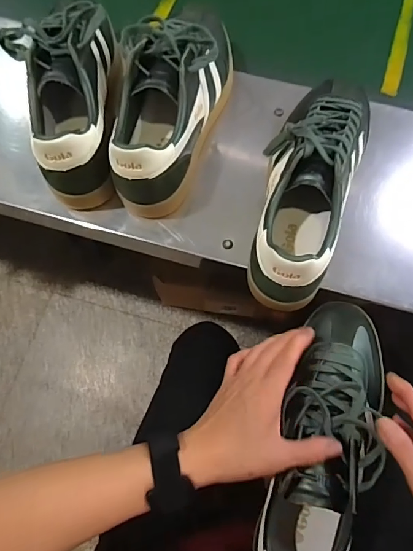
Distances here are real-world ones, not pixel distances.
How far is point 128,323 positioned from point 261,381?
0.879m

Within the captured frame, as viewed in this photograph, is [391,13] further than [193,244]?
Yes

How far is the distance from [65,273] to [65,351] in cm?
23.0

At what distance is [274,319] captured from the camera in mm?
1107

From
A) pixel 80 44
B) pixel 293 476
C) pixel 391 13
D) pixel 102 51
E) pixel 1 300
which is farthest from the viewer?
pixel 1 300

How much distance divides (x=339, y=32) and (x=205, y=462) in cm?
68.1

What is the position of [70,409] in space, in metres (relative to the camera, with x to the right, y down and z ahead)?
(-0.372, 0.369, 1.134)

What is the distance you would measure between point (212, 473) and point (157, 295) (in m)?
0.878

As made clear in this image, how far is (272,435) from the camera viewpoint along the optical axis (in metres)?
0.327

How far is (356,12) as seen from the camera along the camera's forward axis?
638 millimetres

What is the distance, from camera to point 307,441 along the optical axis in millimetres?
327

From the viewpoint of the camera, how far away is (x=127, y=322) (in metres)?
1.184

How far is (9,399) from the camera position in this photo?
3.769 feet

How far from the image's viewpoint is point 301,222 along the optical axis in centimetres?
43.9

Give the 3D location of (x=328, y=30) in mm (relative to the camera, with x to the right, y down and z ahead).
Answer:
(204, -407, 669)

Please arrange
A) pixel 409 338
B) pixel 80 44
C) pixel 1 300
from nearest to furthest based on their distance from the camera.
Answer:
pixel 80 44, pixel 409 338, pixel 1 300

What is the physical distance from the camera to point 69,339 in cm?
118.6

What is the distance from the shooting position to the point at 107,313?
1201 mm

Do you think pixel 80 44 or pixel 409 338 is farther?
pixel 409 338

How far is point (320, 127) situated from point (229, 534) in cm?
44.6

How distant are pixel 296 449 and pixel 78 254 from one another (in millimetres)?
1030

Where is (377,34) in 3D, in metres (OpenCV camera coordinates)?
(0.267, -0.376, 0.622)
